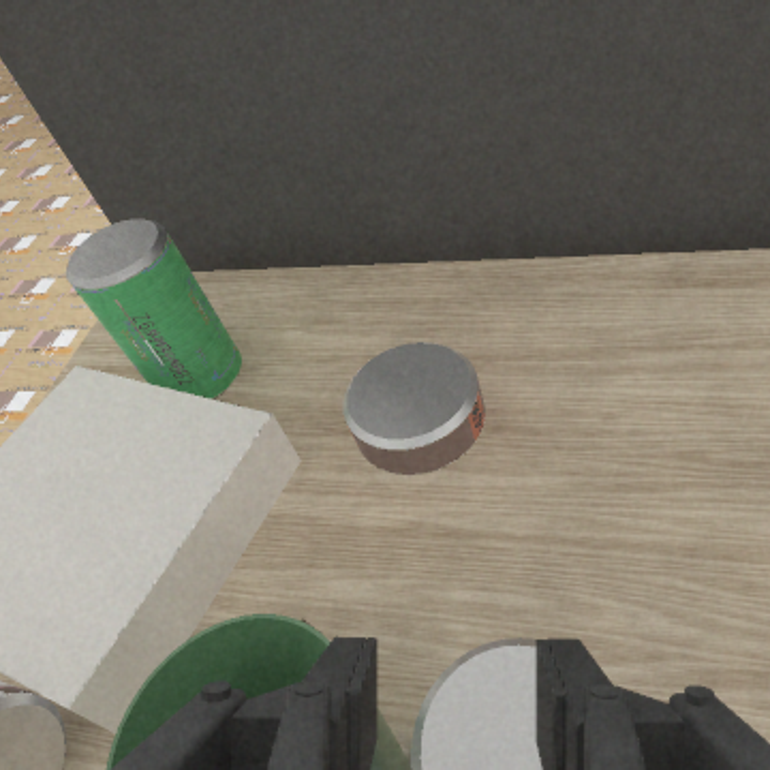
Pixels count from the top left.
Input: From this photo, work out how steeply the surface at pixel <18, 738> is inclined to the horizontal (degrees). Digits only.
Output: 90
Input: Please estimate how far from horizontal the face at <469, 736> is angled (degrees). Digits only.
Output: 0
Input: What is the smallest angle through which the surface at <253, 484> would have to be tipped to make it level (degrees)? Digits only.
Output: 90
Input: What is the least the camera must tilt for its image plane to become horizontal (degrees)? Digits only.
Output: 44
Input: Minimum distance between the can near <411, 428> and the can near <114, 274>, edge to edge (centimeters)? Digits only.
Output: 10.8
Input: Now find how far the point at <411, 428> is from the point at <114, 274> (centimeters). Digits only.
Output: 19.9
